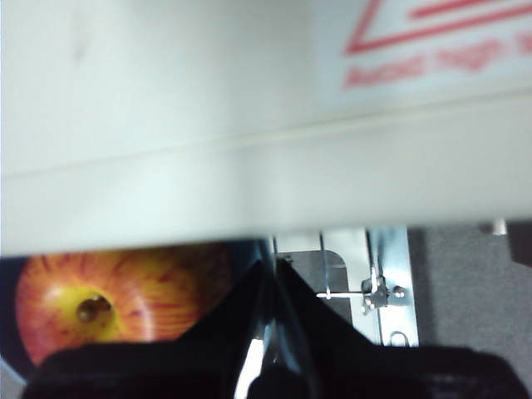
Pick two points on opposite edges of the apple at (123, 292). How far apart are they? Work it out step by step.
Real size ≈ 7.3 cm
Edge pixels: (16, 313), (230, 273)
Size in pixels = √((230 − 16)² + (313 − 273)²) = 218 px
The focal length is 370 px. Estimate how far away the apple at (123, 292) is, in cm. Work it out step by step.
Depth = focal length × real size ÷ size in pixels = 370 × 7.3 ÷ 218 = 12.4 cm
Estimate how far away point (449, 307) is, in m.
0.226
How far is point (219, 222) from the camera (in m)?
0.062
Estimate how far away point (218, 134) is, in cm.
5.8
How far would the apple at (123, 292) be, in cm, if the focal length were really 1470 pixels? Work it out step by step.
Depth = focal length × real size ÷ size in pixels = 1470 × 7.3 ÷ 218 = 49.2 cm
